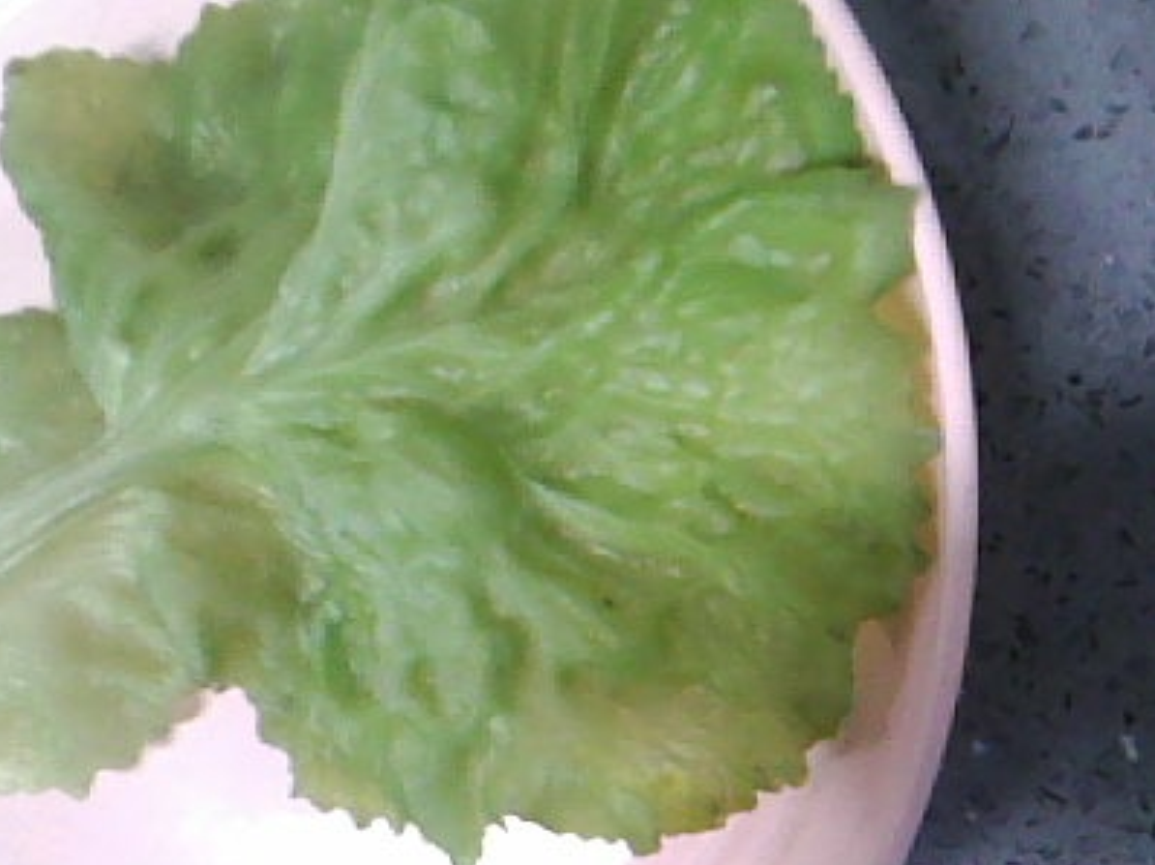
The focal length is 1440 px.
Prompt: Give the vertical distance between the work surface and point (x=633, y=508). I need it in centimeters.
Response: 2.5

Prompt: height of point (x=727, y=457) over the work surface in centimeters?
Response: 2.6

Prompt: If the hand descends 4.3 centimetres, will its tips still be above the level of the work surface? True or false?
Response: True

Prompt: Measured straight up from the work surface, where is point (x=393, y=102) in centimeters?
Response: 3.2

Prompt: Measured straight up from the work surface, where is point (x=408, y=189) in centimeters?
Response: 3.2

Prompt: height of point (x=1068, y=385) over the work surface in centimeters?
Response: 0.0

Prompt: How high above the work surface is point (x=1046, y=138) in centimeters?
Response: 0.0

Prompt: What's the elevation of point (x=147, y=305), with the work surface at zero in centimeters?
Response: 2.8

